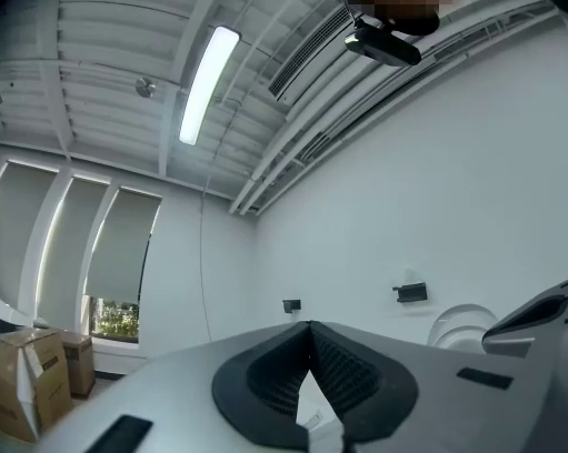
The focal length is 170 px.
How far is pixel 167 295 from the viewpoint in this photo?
1841 millimetres

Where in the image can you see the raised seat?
(461, 324)

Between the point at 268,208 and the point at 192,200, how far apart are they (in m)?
1.212

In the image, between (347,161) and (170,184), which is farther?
(170,184)

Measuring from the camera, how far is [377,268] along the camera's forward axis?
0.979 meters

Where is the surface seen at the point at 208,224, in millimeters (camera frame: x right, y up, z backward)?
(-1172, 37, -2542)

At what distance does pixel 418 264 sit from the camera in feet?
2.476

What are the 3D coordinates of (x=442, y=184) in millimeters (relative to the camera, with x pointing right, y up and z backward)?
(928, 275, -727)

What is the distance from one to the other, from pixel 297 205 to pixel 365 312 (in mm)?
1416

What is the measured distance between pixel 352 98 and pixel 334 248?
1.294 metres

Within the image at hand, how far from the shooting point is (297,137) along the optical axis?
1.703m

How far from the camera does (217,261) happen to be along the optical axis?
2394 millimetres

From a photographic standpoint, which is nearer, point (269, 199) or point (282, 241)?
point (282, 241)

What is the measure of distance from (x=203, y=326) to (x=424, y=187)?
8.928 ft

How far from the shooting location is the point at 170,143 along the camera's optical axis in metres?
1.856

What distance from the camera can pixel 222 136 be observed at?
1.907 meters

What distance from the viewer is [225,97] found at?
130.8cm

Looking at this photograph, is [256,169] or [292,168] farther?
[292,168]
